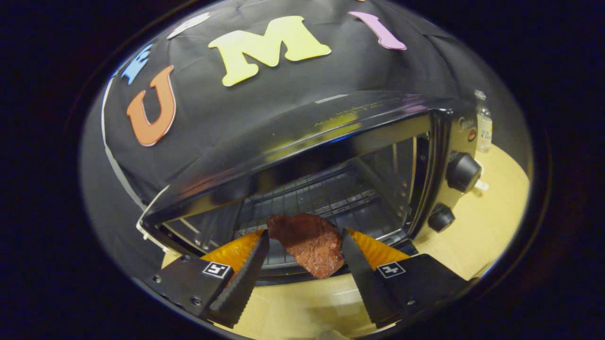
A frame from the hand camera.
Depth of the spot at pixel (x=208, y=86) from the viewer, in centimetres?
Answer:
About 32.9 centimetres from the camera.
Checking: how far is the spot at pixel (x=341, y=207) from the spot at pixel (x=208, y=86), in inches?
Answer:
About 21.2 inches apart.
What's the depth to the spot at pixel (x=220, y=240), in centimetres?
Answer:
Roughly 17.7 centimetres from the viewpoint.
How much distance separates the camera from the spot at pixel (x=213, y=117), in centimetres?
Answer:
38.2 centimetres.
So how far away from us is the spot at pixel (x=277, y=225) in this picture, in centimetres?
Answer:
Roughly 16.5 centimetres from the viewpoint.
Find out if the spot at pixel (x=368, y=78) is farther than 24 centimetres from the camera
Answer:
yes
